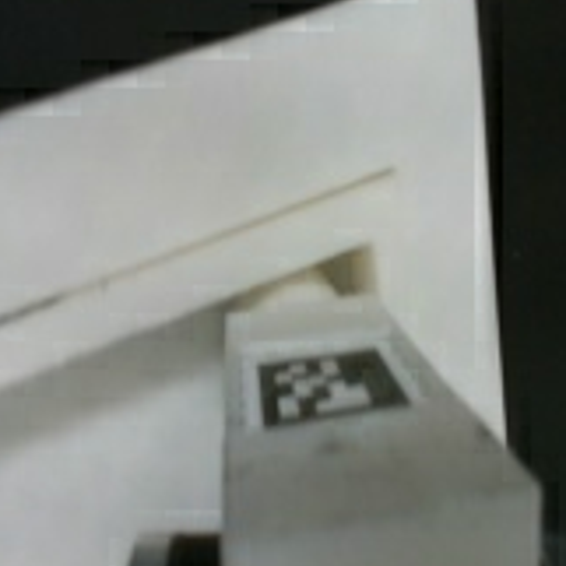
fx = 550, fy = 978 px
What depth does the camera see the surface at x=5, y=279 at?
=> 11.1 cm
Estimate depth: the surface at x=525, y=181.
=> 15.2 cm
Taking 8 cm as the threshold, is the surface at x=40, y=117 beyond it from the camera? Answer yes or no.
=> yes
Please tell me the depth of the surface at x=511, y=8 as seen from the camera.
=> 14.6 cm
Could you estimate how far the surface at x=65, y=145 is from the camera?
=> 10.9 cm
Let me know the depth of the surface at x=321, y=72.
=> 11.3 cm
